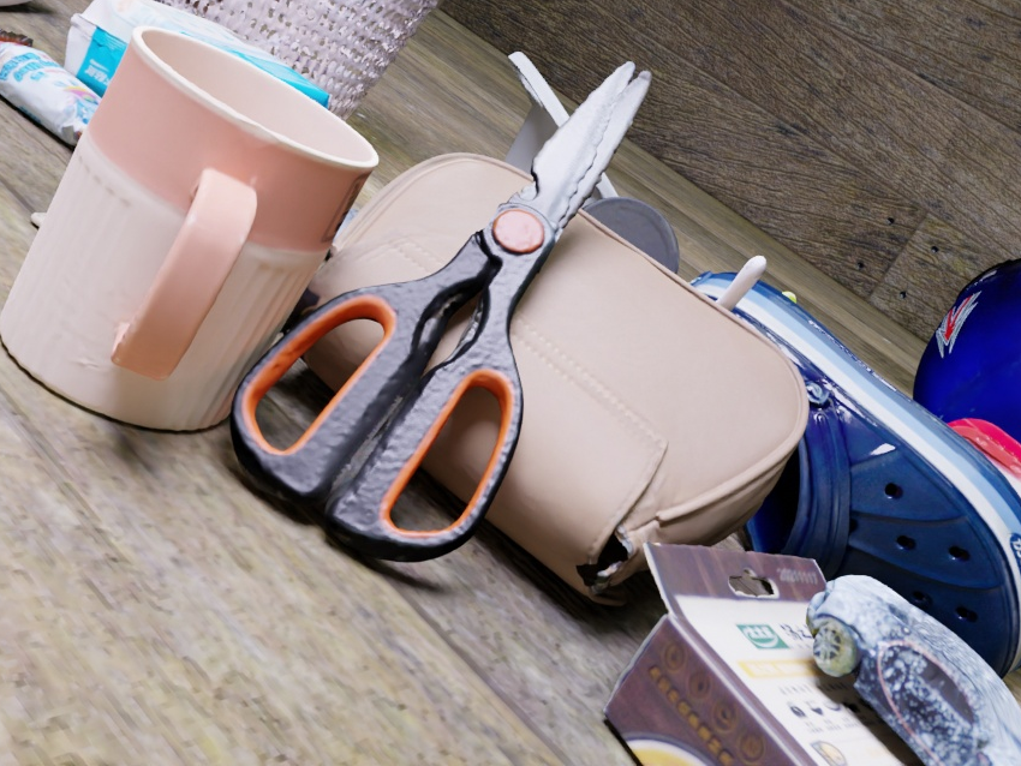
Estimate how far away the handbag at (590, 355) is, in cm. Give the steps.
Opposite edges: (357, 212), (751, 518)
Real size ≈ 20.8 cm
Size in pixels = √((751 − 357)² + (518 − 212)²) = 499 px
Focal length ≈ 1100 px
Distance from the camera = focal length × real size / size in pixels = 1100 × 20.8 / 499 = 45.9 cm
